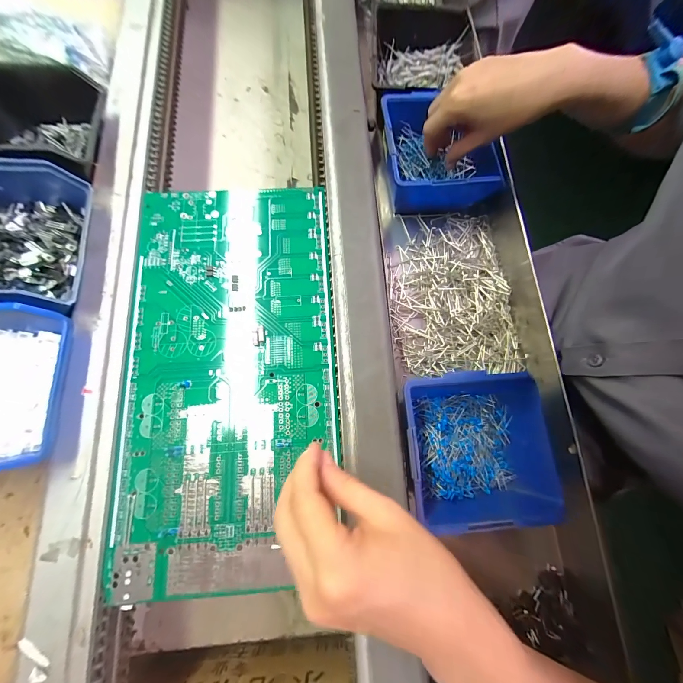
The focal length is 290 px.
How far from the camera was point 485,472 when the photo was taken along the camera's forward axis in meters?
0.278

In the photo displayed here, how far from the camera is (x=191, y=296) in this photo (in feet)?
0.923

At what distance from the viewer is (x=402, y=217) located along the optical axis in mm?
366

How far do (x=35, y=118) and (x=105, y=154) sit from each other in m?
0.091

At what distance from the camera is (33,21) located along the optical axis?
0.997 ft

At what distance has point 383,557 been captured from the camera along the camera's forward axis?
14.0cm

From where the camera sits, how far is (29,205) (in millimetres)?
277

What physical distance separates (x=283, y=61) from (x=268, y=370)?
0.553 meters

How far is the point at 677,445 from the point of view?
187mm

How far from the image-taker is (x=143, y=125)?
327mm

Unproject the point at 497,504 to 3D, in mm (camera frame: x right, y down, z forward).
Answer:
(137, 143, 259)

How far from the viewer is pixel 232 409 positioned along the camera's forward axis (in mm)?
259

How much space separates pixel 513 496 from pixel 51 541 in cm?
37.9

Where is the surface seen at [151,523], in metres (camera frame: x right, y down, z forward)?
(-0.152, 0.145, 0.235)

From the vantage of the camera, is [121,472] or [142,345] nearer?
[121,472]

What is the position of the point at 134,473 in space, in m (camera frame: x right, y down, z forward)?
(-0.171, 0.109, 0.244)

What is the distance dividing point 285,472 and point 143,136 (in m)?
0.384

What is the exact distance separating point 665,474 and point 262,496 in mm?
283

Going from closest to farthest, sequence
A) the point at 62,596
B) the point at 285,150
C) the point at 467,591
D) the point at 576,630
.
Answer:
1. the point at 467,591
2. the point at 62,596
3. the point at 576,630
4. the point at 285,150

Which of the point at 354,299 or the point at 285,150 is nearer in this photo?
the point at 354,299

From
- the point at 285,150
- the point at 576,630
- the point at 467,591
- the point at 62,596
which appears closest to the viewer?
the point at 467,591

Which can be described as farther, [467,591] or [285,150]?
[285,150]

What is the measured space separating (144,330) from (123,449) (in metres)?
0.105
